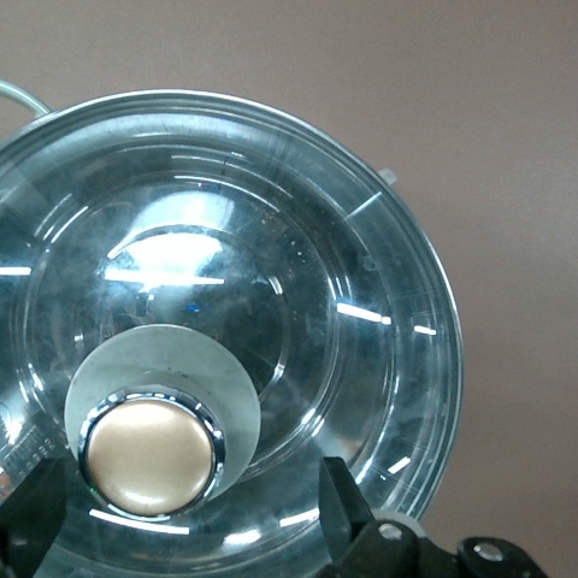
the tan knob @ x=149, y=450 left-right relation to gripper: left
